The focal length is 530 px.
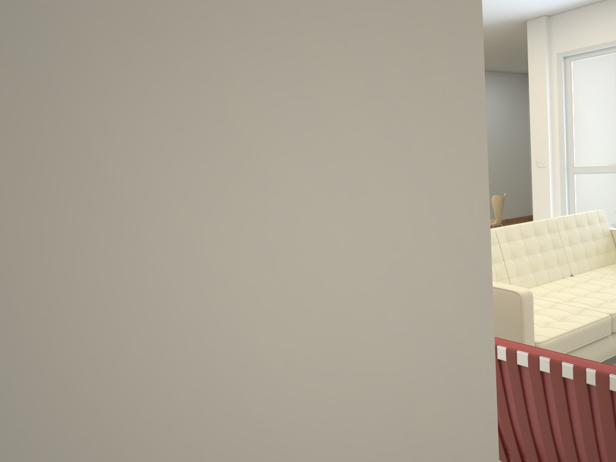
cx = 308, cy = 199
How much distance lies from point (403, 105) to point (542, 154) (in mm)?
7047

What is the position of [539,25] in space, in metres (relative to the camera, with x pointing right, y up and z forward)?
(2.94, 2.21, 6.75)

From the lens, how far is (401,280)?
0.49 m

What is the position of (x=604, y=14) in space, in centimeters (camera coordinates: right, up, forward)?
(343, 214, 617)

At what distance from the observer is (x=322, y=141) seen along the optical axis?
43cm

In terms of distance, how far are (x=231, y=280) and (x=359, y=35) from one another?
230mm

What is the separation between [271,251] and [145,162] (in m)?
0.12

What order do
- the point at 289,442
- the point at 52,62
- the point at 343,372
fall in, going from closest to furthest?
1. the point at 52,62
2. the point at 289,442
3. the point at 343,372

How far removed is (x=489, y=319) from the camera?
0.55 meters

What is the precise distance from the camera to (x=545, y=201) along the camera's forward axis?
22.6 ft

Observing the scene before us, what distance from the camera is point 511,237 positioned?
4.14m

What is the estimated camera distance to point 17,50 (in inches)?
12.3

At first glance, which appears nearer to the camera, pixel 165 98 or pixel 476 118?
pixel 165 98

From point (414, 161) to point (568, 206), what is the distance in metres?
7.07

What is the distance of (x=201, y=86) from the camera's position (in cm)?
38

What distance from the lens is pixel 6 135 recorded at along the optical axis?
1.02 feet

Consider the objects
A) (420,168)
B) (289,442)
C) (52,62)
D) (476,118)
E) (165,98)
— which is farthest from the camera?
(476,118)

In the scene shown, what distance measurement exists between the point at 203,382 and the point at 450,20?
39 cm

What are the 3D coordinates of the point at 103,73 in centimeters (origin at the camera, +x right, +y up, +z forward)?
(-13, 8, 34)

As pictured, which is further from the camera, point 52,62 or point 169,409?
point 169,409

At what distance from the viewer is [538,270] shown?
13.8ft

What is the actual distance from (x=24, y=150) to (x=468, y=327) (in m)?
0.43
